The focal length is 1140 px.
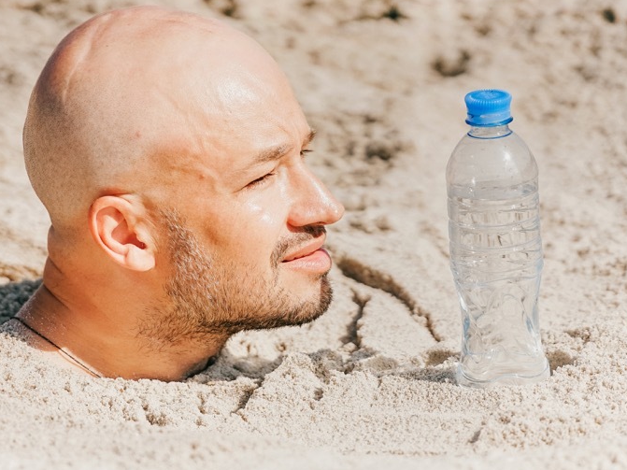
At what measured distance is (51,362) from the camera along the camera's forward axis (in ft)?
8.57

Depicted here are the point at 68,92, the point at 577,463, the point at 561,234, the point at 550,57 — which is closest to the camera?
the point at 577,463

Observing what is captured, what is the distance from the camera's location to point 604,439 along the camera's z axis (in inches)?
85.8

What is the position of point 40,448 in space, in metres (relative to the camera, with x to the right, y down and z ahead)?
(-0.50, 0.39, 2.09)

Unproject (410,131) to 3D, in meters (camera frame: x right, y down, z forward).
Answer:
(0.33, -0.35, 3.93)

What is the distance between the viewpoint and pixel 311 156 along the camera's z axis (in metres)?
3.96

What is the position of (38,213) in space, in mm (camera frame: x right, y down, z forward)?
(-854, -67, 3521)

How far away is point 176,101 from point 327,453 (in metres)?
0.83

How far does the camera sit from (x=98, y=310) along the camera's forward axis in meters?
2.65

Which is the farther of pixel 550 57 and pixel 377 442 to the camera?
pixel 550 57

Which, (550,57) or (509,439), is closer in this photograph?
(509,439)

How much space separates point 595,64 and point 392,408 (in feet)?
6.56

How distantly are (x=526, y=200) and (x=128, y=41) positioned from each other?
1.03 metres

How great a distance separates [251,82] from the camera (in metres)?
2.56

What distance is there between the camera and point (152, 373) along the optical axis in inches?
108

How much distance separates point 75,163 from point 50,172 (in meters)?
0.09

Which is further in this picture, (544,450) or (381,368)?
(381,368)

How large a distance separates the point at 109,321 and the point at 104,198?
33 centimetres

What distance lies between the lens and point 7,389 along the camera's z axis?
2.42 m

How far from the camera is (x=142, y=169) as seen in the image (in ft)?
8.11

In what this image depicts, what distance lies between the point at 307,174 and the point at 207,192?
28 centimetres

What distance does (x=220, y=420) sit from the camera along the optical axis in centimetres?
245

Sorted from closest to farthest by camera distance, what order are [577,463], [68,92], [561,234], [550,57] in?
[577,463]
[68,92]
[561,234]
[550,57]
